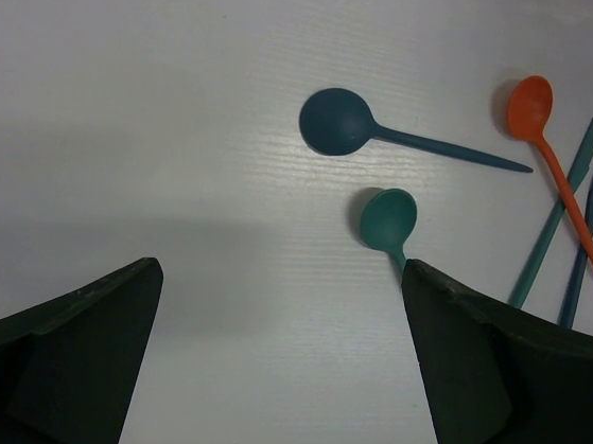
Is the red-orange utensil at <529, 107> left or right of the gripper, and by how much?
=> Roughly 6.5 inches to the right for the red-orange utensil at <529, 107>.
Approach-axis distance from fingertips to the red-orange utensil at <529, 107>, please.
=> The red-orange utensil at <529, 107>: 6.1 inches.
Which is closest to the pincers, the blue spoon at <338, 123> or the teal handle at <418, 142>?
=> The blue spoon — that one's closer.
